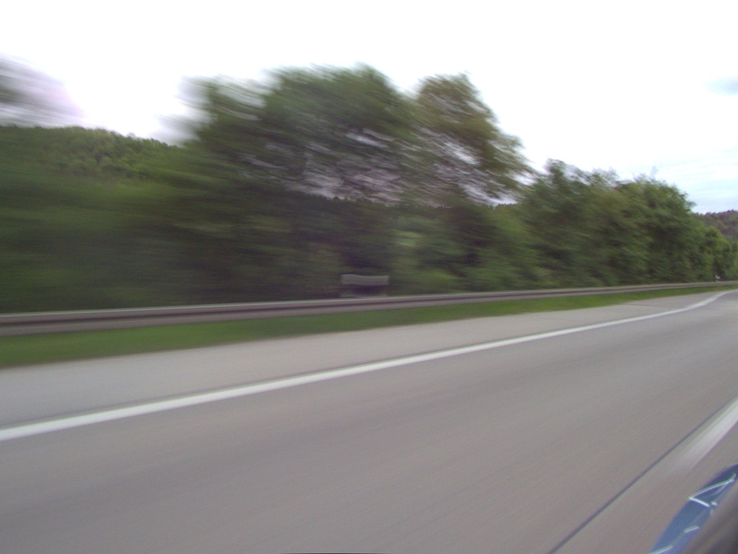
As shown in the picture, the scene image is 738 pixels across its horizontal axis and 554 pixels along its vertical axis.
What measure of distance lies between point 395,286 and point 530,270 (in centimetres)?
1049

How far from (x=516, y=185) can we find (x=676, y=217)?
2660 centimetres

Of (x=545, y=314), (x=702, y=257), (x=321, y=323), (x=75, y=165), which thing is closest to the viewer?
(x=321, y=323)

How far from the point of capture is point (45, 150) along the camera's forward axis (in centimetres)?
1118

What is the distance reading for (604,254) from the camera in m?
34.6

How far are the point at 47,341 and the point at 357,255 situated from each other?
39.9 feet

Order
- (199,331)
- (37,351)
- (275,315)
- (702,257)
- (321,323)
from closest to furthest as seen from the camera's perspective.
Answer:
(37,351)
(199,331)
(275,315)
(321,323)
(702,257)

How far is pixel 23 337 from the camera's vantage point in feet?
24.5

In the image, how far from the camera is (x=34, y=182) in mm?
10833

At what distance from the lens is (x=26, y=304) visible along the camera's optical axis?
9.79 meters

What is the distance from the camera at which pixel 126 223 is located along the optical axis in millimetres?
12676

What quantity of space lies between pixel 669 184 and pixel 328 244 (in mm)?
47404

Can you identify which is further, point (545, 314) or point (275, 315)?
point (545, 314)

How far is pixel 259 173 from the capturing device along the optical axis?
1560 cm

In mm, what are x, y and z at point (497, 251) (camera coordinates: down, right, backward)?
(-1264, 6692, -24514)

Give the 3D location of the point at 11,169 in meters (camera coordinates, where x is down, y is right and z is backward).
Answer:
(-2.30, -7.94, -9.60)

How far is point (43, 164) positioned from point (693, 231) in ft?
168

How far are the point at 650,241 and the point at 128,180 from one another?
39160 mm

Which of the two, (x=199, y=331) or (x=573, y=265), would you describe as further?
(x=573, y=265)

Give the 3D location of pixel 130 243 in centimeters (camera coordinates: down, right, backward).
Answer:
(-97, -714, -1320)

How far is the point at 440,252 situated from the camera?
2382 cm

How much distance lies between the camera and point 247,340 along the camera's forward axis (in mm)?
9182

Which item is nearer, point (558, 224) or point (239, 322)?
point (239, 322)
